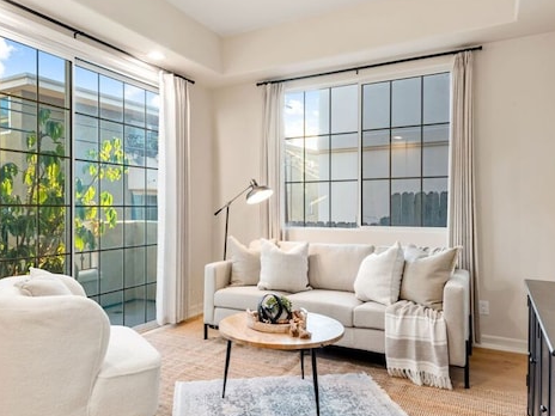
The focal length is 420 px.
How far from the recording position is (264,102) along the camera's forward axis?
4634mm

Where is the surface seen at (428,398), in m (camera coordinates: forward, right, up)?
(2.70, 0.94, -1.19)

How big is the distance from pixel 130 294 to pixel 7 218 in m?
1.44

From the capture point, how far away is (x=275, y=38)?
4.26 meters

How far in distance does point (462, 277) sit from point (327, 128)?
204 centimetres

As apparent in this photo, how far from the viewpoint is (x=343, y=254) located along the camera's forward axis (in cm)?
384

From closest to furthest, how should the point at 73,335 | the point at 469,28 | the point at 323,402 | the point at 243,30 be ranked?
1. the point at 73,335
2. the point at 323,402
3. the point at 469,28
4. the point at 243,30

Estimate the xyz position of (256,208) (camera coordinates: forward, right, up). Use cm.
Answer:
(471, -24, -1)

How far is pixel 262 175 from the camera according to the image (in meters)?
4.60

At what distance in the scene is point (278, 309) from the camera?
8.19ft

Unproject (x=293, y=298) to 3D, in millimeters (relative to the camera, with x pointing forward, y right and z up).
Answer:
(3463, 125, -740)

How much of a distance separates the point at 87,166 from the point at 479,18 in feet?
11.0

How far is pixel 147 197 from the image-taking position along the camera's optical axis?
4.14 m

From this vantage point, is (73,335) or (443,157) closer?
(73,335)

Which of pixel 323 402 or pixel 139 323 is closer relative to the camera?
pixel 323 402

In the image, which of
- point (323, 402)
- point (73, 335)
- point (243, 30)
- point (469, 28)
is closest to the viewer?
point (73, 335)

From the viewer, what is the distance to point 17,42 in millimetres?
2921

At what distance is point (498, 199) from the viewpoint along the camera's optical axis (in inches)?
148

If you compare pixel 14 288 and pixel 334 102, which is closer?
pixel 14 288

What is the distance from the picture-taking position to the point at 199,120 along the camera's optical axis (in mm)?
4787

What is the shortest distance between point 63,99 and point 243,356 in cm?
250

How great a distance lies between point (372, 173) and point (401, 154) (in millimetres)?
316

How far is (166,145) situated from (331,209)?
181cm
